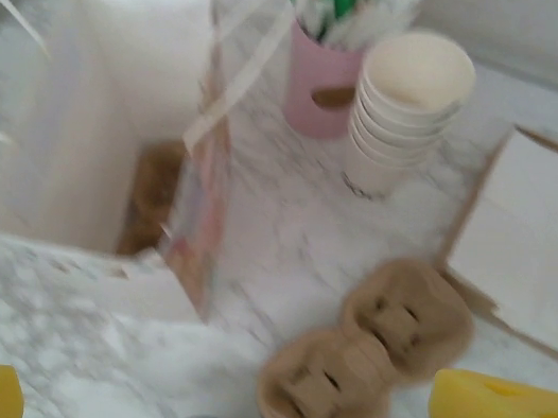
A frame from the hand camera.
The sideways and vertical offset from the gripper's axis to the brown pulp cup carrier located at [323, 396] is 9 centimetres to the right and 25 centimetres down.
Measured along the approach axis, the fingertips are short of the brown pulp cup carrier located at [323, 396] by 22 centimetres.
